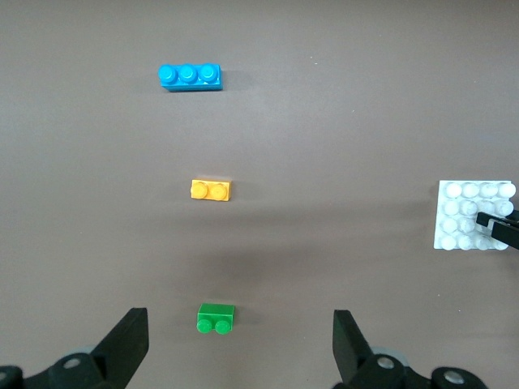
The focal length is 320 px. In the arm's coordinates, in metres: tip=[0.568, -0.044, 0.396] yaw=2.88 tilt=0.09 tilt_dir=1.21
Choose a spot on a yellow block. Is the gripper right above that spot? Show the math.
Yellow block: pixel (204, 190)
Spot straight below the gripper: (258, 193)
Error right in the picture ~ -0.086 m
Error up in the picture ~ 0.015 m
Picture right, in the arm's axes = (cos(yaw), sin(yaw)) = (cos(2.88), sin(2.88)) = (-0.966, 0.259)
Picture up, in the arm's axes = (-sin(yaw), cos(yaw)) = (-0.259, -0.966)
Move = error right * picture right + error up * picture up = -0.086 * (-0.966, 0.259) + 0.015 * (-0.259, -0.966) = (0.079, -0.037) m
New position = tip + move = (0.568, -0.044) + (0.079, -0.037) = (0.647, -0.081) m
Length of the move = sqrt(0.079**2 + (-0.037)**2) = 0.087 m
Lined up (within 0.02 m)? 0.087 >= 0.02, so no
